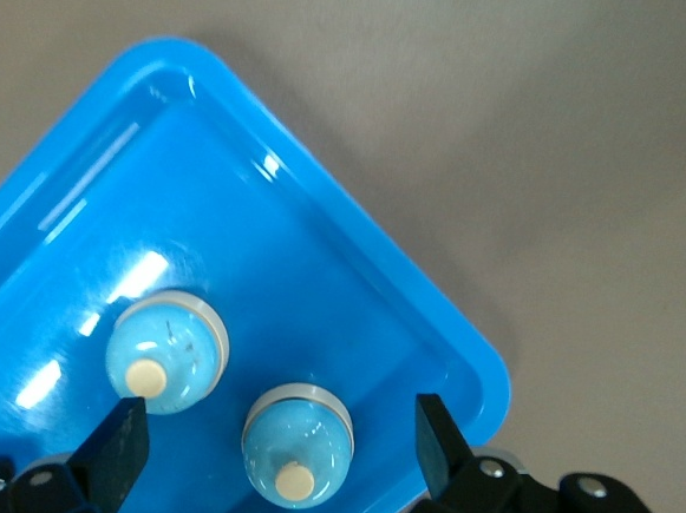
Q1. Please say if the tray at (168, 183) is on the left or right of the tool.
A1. Left

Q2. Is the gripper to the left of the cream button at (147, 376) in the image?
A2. No

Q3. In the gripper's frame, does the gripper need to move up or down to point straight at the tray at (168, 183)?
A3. Up

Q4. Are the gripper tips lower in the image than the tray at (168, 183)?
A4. Yes

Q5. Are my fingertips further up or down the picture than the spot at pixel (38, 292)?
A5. Down

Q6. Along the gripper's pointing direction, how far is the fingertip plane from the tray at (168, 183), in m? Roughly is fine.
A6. 0.10 m

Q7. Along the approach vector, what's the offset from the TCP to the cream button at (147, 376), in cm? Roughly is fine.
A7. 6 cm

